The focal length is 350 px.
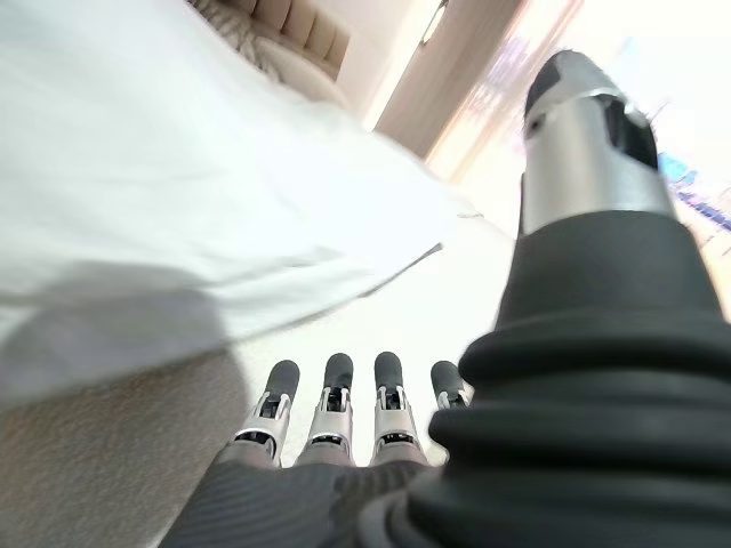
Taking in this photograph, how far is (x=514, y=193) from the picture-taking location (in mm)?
3008
